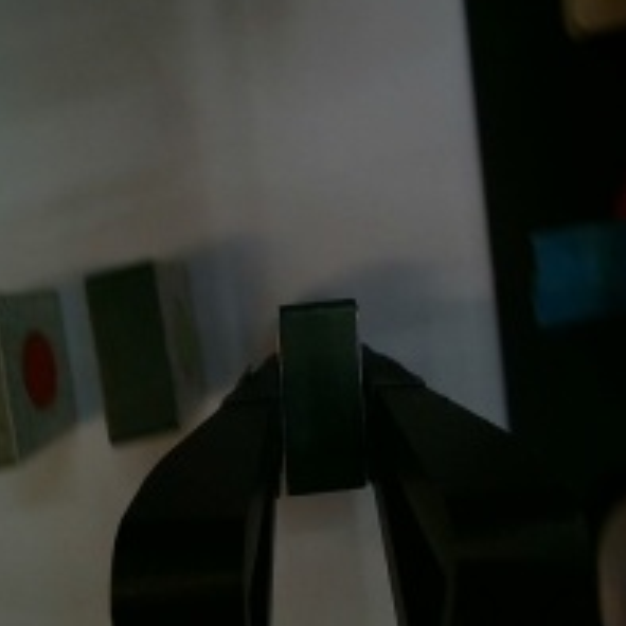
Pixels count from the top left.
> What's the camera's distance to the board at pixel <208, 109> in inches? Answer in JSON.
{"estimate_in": 6.4}
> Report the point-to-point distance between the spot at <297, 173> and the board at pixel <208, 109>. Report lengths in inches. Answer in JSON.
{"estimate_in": 1.3}
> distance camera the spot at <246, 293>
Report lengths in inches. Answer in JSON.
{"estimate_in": 6.5}
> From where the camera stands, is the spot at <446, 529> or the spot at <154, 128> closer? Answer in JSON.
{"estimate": "spot at <446, 529>"}
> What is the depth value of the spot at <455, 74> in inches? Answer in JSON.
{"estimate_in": 6.5}
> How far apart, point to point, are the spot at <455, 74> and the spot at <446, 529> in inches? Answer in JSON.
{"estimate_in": 4.9}
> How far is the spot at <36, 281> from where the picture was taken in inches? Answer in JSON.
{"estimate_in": 6.5}
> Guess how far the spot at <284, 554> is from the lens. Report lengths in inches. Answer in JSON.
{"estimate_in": 6.7}
